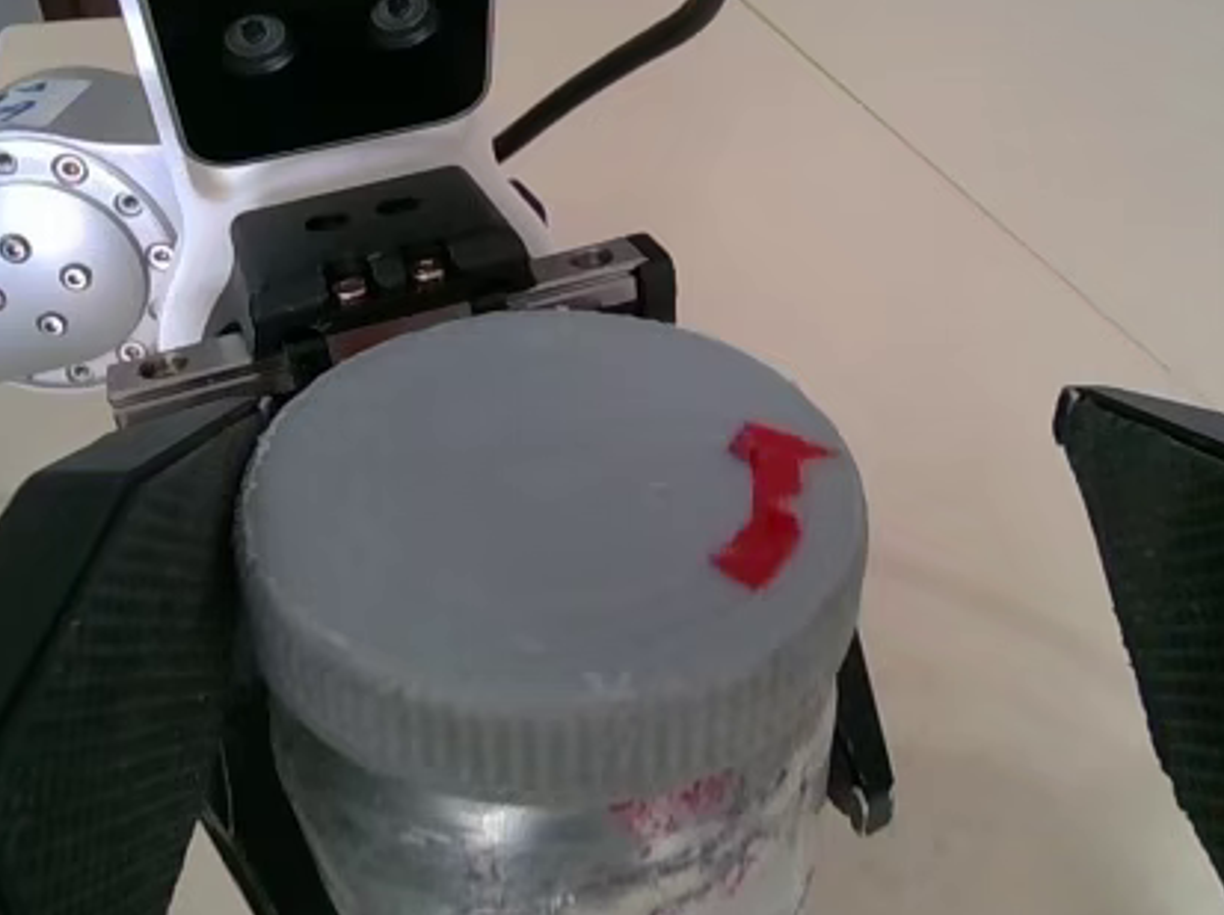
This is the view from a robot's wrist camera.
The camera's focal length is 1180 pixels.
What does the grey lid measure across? About 0.043 m
